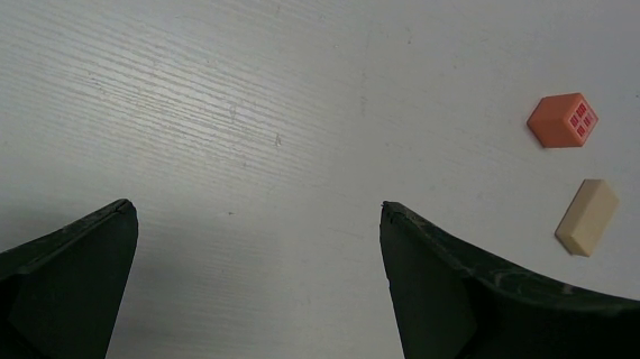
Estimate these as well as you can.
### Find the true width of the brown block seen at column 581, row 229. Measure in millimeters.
About 33 millimeters across.

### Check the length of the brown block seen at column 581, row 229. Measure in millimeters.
Roughly 64 millimeters at its longest.

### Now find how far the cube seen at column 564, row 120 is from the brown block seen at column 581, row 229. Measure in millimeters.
I'd say 96 millimeters.

